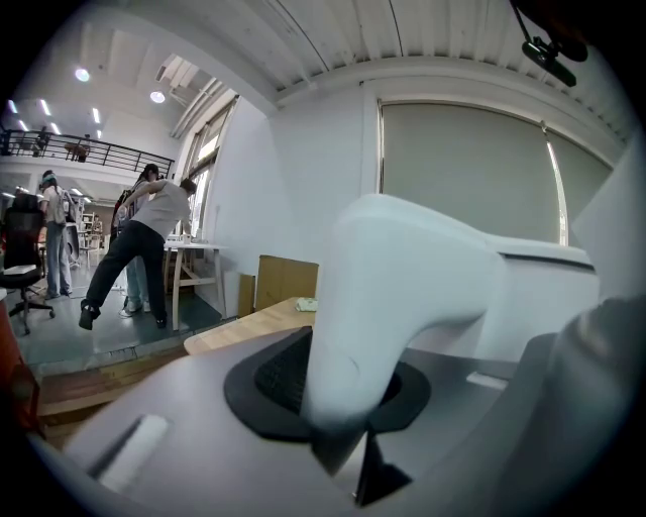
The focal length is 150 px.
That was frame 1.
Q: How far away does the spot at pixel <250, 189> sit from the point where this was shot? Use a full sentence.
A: The spot at pixel <250, 189> is at a depth of 1.52 metres.
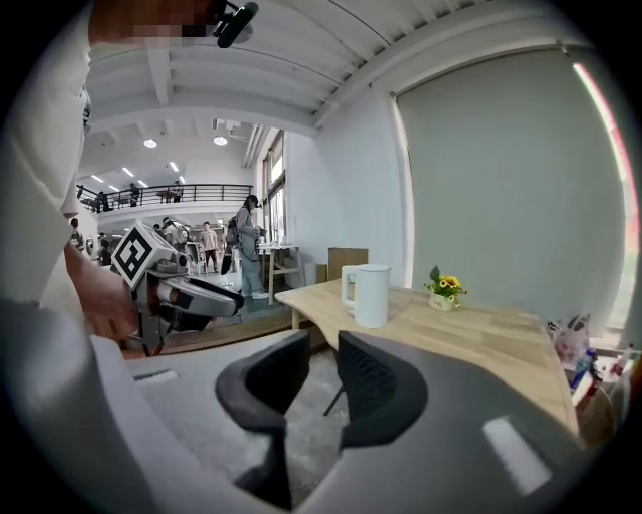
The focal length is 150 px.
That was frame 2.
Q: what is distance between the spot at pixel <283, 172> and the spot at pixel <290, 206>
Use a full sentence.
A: The straight-line distance between the spot at pixel <283, 172> and the spot at pixel <290, 206> is 1.57 metres.
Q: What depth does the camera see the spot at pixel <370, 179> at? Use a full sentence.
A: The distance between the lens and the spot at pixel <370, 179> is 1.28 metres.
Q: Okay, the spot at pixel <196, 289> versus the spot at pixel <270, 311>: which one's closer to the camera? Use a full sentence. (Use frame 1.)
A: The spot at pixel <196, 289> and the spot at pixel <270, 311> differ in depth, and the closer of them is the spot at pixel <270, 311>.
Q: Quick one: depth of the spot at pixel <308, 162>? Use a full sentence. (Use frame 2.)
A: The distance from the camera to the spot at pixel <308, 162> is 2.18 metres.
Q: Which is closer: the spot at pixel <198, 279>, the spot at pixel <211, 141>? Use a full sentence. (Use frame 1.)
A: Weighing the spot at pixel <198, 279> against the spot at pixel <211, 141> for camera distance, the nearer is the spot at pixel <198, 279>.
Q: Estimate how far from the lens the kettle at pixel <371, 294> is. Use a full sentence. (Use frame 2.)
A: From where the picture was taken, the kettle at pixel <371, 294> is about 0.55 metres away.
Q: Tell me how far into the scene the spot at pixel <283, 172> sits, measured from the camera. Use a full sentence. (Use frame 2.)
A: The spot at pixel <283, 172> lies at roughly 3.69 metres from the camera.
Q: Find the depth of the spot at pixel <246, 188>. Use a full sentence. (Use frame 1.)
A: The spot at pixel <246, 188> is at a depth of 1.55 metres.
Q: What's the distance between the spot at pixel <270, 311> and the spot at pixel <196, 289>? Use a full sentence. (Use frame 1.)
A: The real-world distance between the spot at pixel <270, 311> and the spot at pixel <196, 289> is approximately 1.85 metres.
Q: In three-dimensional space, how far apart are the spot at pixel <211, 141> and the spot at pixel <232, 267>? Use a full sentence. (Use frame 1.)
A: The distance from the spot at pixel <211, 141> to the spot at pixel <232, 267> is 3.77 metres.
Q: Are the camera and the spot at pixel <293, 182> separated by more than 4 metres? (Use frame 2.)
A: No.
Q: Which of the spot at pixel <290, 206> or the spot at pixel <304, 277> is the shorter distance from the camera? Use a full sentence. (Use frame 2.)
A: Measured from the camera, the closer of the spot at pixel <290, 206> and the spot at pixel <304, 277> is the spot at pixel <304, 277>.
